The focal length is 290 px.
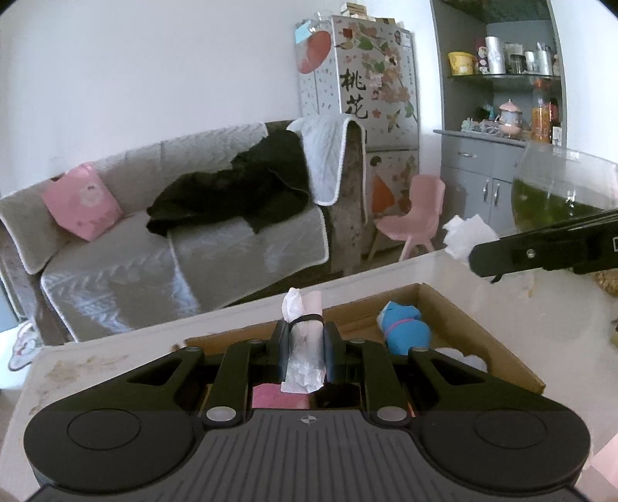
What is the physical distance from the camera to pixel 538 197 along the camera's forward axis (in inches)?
17.31

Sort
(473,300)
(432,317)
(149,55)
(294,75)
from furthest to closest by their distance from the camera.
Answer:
1. (294,75)
2. (149,55)
3. (473,300)
4. (432,317)

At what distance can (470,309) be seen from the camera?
0.382 m

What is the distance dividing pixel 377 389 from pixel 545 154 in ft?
2.060

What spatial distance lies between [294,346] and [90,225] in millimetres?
1316

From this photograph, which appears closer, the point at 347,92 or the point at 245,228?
the point at 245,228

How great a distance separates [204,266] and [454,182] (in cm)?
120.5

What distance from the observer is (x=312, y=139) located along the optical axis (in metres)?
1.080

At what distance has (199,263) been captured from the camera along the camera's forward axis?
3.172 feet

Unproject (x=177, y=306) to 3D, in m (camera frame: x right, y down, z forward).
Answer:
(-0.490, 0.152, 1.000)

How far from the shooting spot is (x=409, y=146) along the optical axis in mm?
1399

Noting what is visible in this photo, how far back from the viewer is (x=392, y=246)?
5.211ft

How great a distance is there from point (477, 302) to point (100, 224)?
1.389 metres

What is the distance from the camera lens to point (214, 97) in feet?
4.475

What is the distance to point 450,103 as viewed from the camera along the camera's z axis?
117.0 cm

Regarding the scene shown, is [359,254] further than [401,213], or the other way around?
[401,213]

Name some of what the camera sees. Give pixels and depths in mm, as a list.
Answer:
- pink cushion (80, 200): 1002 mm
- tissue wad (303, 348): 128 mm
- pale table (522, 320): 338 mm
- black garment (232, 193): 1035 mm

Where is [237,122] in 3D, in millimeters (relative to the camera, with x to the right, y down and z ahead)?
(-402, -803, 1476)
